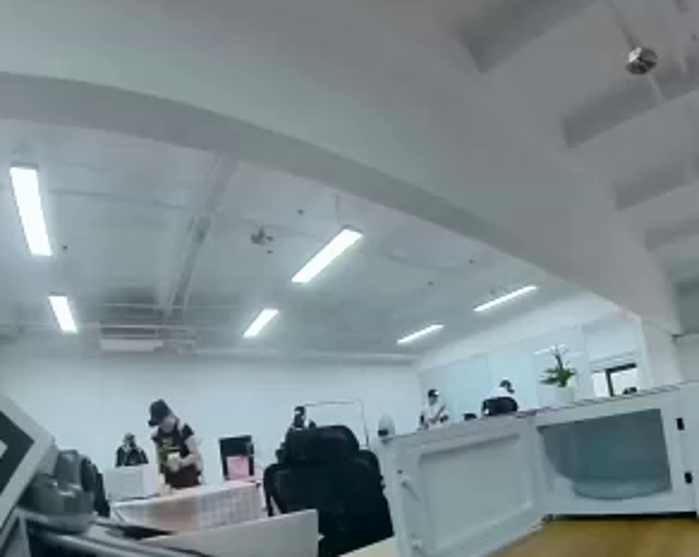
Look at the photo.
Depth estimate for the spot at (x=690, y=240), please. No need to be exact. 11 ft
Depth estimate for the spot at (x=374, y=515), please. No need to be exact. 5 ft
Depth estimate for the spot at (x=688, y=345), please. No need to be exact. 13 ft
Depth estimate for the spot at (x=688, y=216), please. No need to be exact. 11 ft
